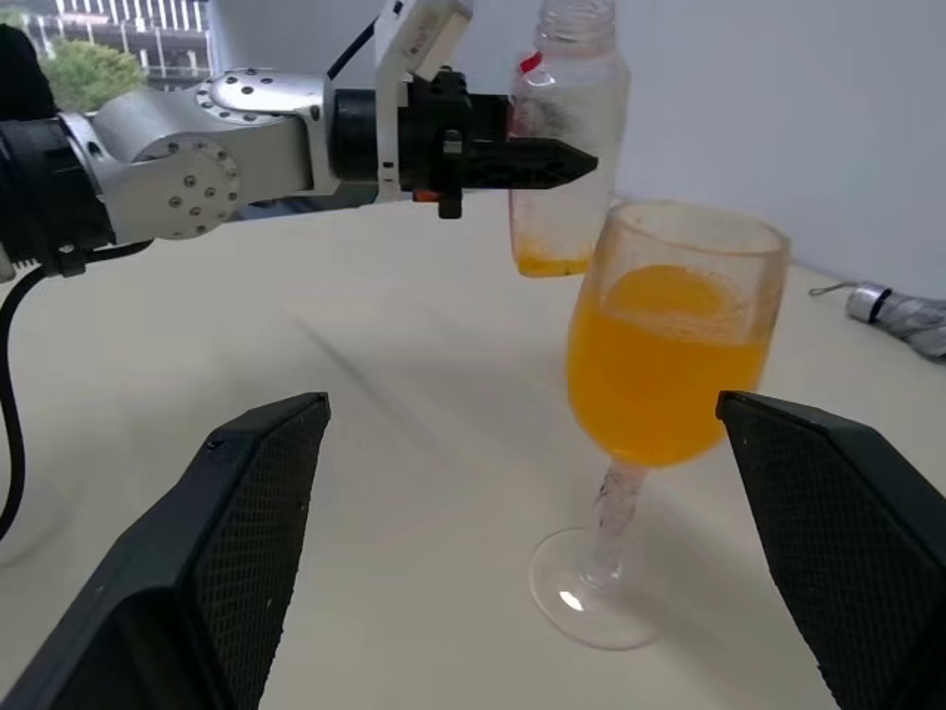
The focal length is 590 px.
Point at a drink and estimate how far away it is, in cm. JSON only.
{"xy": [665, 369], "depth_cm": 19.4}
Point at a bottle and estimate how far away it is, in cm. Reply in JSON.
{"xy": [566, 133], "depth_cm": 30.8}
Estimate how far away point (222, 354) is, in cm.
43.0
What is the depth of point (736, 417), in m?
0.10
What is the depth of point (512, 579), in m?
0.28
